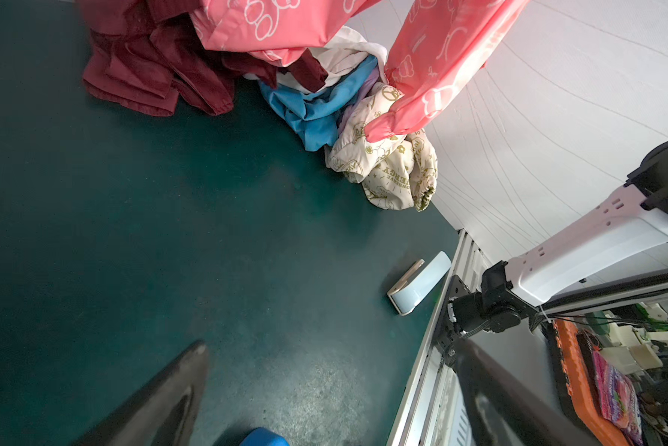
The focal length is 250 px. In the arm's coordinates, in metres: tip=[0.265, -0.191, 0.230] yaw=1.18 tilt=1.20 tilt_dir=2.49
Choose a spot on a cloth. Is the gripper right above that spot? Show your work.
Cloth: pixel (309, 112)
Going straight down, the gripper lands at: (204, 399)
Error right in the image ≈ 0.050 m
Error up in the image ≈ 0.398 m
Image right, in the arm's axes = (cos(yaw), sin(yaw)) = (cos(1.18), sin(1.18)) = (0.381, 0.925)
Image up, in the arm's axes = (-sin(yaw), cos(yaw)) = (-0.925, 0.381)
Move = error right · image right + error up · image up = 0.050 · (0.381, 0.925) + 0.398 · (-0.925, 0.381) = (-0.349, 0.198) m
Goal = tip + move = (0.265, -0.191) + (-0.349, 0.198) = (-0.084, 0.007) m
Length of the move = √((-0.349)² + 0.198²) = 0.401 m
Lined up (within 0.02 m)? 0.401 ≥ 0.02, so no
